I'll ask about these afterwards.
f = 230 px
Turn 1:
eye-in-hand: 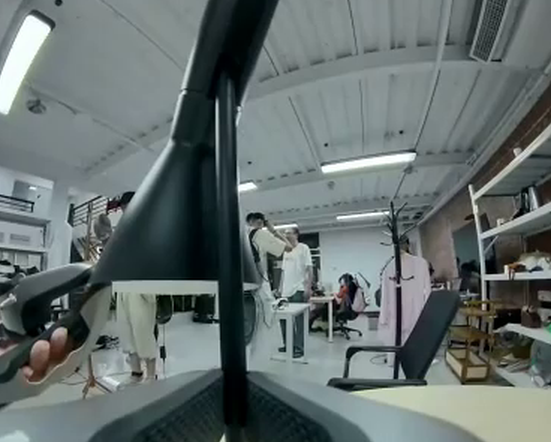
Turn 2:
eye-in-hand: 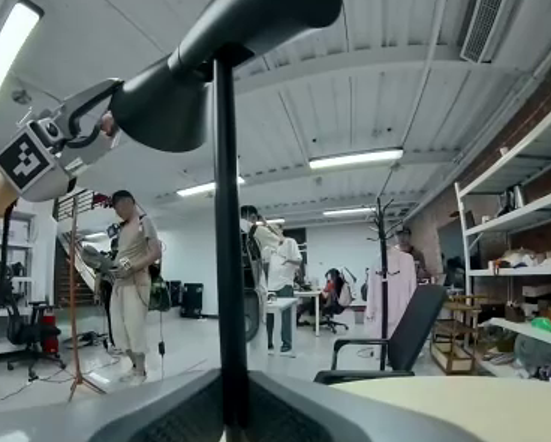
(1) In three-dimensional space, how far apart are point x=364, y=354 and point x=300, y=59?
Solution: Roughly 11.2 feet
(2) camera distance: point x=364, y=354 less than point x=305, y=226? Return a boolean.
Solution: True
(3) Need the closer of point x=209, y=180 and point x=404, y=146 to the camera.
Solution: Point x=404, y=146
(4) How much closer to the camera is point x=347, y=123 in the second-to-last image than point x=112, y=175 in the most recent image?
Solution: 2.2 feet
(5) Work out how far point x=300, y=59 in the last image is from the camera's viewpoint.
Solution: Roughly 6.3 feet
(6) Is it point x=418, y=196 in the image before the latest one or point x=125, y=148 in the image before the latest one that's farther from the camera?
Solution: Point x=418, y=196 in the image before the latest one
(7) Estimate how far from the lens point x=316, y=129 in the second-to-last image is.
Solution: Roughly 9.6 feet
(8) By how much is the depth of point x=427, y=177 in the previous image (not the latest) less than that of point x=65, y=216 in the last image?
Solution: 4.3 feet
